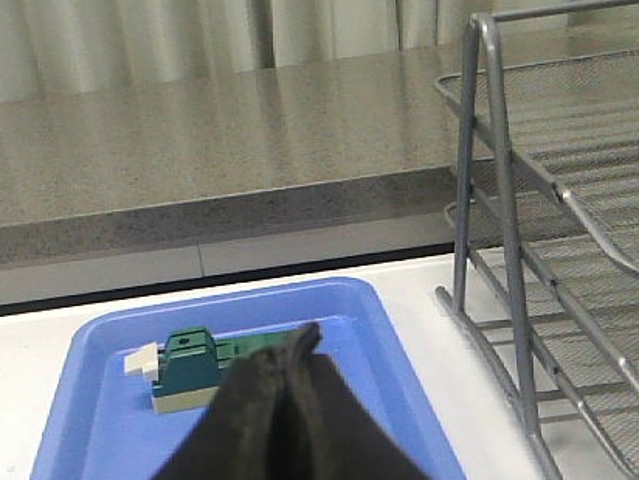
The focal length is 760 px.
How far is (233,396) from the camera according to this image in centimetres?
9.9

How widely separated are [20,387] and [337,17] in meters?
0.811

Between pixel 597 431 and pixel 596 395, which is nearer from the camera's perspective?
pixel 597 431

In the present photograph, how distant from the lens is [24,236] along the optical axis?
719mm

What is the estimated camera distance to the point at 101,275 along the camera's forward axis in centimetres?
75.3

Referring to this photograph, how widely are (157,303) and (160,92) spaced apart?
1.936 ft

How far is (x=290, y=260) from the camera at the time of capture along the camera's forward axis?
0.772 meters

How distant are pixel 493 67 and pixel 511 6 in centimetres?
89.8

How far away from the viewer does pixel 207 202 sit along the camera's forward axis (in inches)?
28.60

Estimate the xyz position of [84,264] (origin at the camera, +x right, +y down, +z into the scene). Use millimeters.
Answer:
(-233, 25, 744)

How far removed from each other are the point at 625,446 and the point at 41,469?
369mm

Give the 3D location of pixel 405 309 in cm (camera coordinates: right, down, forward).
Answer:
(7.6, 6.2, 68.0)

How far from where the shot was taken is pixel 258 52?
4.086 feet

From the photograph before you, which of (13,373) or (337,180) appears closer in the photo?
(13,373)

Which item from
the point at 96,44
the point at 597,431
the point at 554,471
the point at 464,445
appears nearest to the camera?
the point at 597,431

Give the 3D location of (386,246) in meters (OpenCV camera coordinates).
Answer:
(0.068, 0.006, 0.777)

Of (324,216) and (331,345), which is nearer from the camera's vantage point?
(331,345)

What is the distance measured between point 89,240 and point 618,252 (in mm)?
508

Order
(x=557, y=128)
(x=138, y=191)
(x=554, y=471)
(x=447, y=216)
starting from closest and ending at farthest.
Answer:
(x=554, y=471)
(x=557, y=128)
(x=447, y=216)
(x=138, y=191)

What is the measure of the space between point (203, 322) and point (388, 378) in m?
0.192

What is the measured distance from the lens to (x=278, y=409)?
0.103 meters

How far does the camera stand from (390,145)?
0.812 m

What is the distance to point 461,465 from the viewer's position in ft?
1.635
